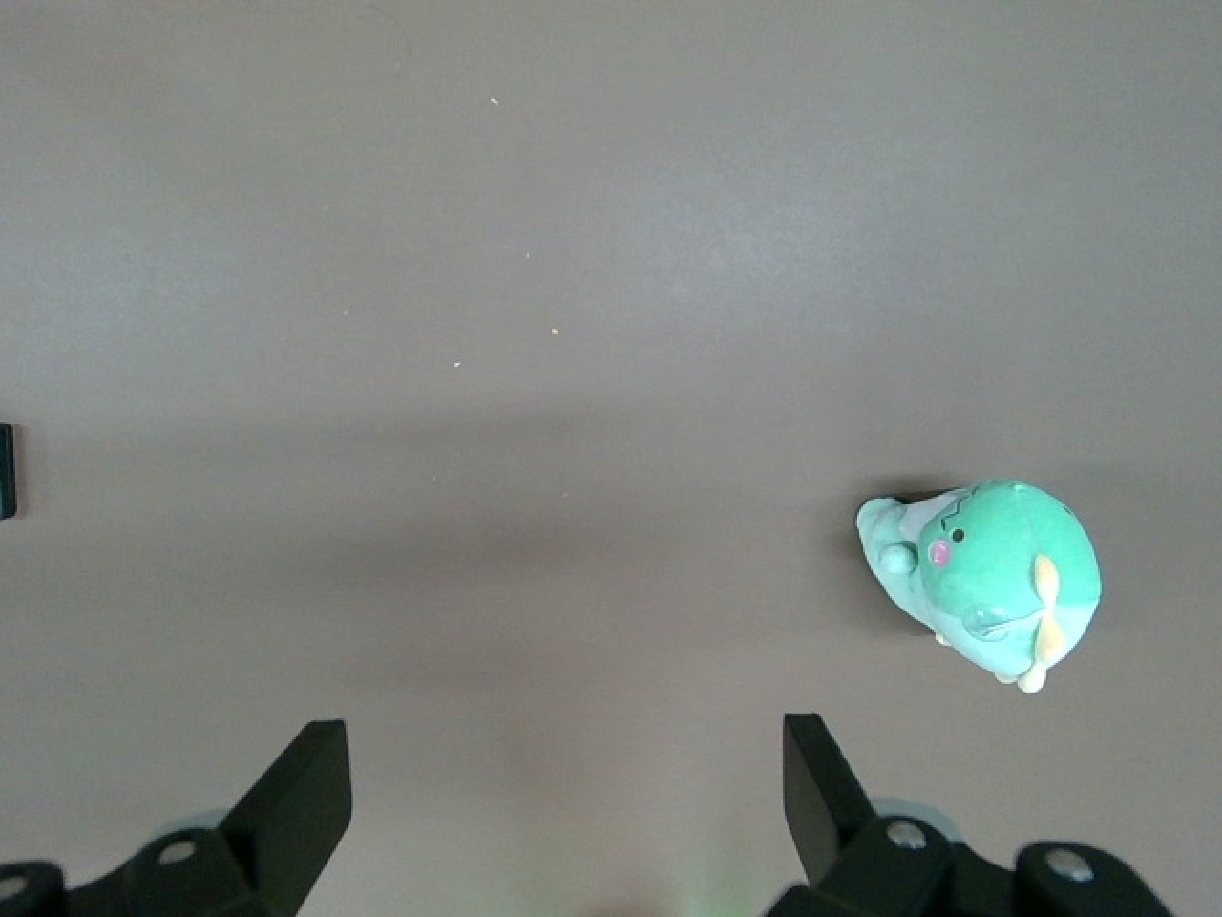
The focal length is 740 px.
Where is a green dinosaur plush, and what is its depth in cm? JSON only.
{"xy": [993, 577], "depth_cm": 44.3}
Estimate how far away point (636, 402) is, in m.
0.60
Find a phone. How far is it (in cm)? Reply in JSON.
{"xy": [4, 470], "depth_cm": 61.6}
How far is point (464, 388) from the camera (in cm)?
60.4
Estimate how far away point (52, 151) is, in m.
0.58
